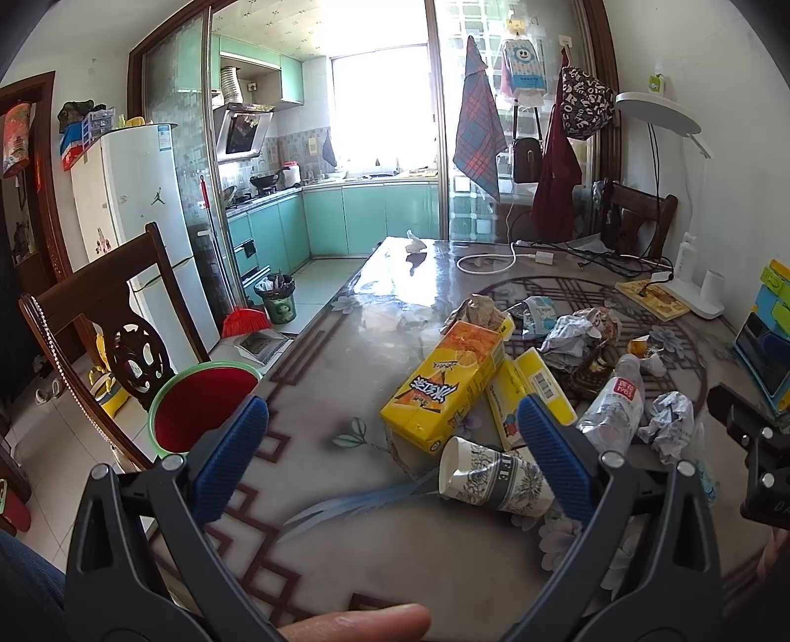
Compared to 35 millimeters, is the big yellow juice carton wider? Return a boolean.
True
What's farther from the viewpoint: the paper cup or the big yellow juice carton?
The big yellow juice carton.
How far back from the lens is the dining table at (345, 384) (mm)?
~349 millimeters.
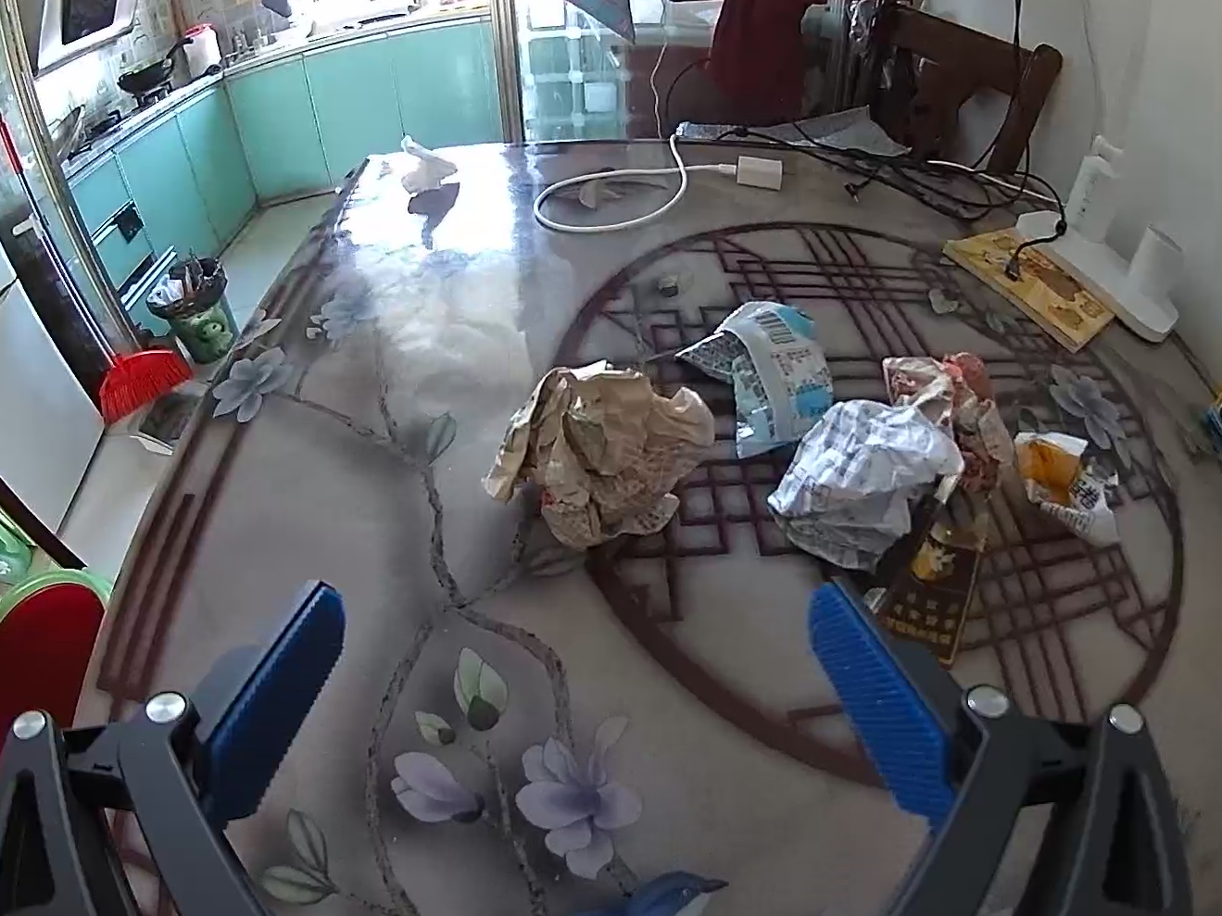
What's farther from the viewpoint: the crumpled tissue or the crumpled brown paper ball?
The crumpled tissue.
How far back from the lens is the crumpled white wrapper at (861, 479) (mm)?
~193 millimeters.
